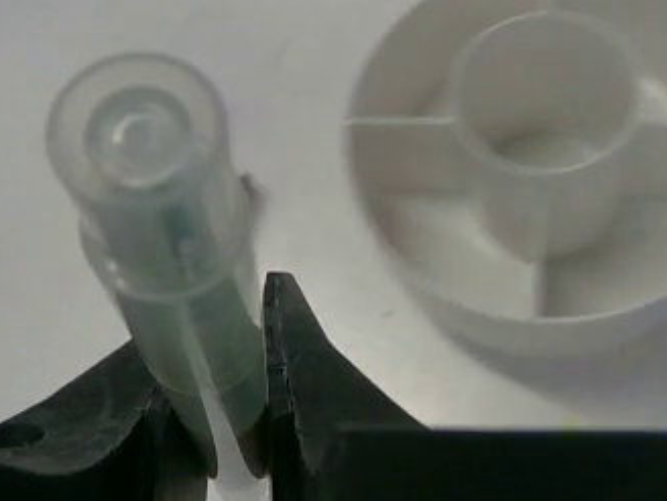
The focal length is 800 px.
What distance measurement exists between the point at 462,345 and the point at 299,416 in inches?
11.54

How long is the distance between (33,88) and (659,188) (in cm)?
35.4

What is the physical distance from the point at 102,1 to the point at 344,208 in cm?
21.7

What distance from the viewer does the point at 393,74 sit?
0.323m

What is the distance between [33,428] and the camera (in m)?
0.076

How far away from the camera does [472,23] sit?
333 mm

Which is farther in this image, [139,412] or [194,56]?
[194,56]

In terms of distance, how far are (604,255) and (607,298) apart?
0.059 feet

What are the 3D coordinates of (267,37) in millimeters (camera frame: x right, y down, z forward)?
(-38, -121, 444)

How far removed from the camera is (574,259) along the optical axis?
0.344 meters

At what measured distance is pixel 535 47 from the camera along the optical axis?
28.4 centimetres

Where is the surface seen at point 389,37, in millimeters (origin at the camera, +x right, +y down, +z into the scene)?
(22, -86, 319)

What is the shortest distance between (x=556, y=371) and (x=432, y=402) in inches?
2.16

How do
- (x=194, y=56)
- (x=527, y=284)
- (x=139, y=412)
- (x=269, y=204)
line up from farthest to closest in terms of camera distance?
(x=194, y=56) > (x=269, y=204) > (x=527, y=284) > (x=139, y=412)

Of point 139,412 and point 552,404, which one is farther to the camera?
point 552,404

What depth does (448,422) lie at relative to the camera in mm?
359

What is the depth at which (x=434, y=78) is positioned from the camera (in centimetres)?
33.3

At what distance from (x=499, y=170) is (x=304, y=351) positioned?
0.590ft

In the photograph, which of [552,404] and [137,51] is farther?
[137,51]

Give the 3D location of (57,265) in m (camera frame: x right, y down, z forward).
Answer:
(-0.151, 0.008, 0.427)

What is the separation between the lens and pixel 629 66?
267mm

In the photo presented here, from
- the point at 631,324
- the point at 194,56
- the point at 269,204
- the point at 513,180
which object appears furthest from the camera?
the point at 194,56

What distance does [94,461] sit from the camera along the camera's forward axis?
0.064 meters
